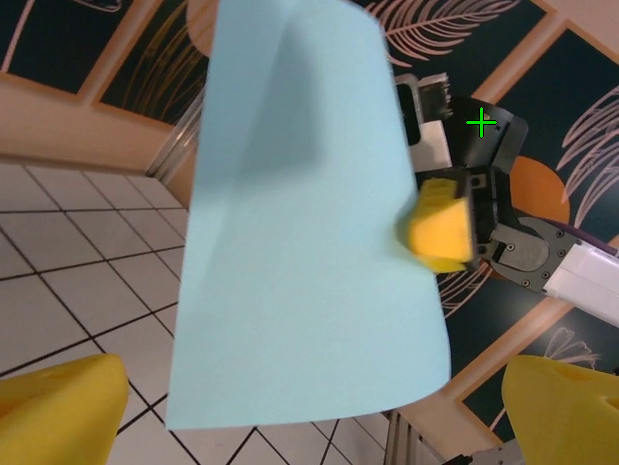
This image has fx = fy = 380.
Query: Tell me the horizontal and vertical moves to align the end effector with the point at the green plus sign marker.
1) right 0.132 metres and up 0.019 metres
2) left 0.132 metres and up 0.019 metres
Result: 1) right 0.132 metres and up 0.019 metres
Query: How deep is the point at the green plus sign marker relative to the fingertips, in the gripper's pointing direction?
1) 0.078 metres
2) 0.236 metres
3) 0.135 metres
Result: 2) 0.236 metres
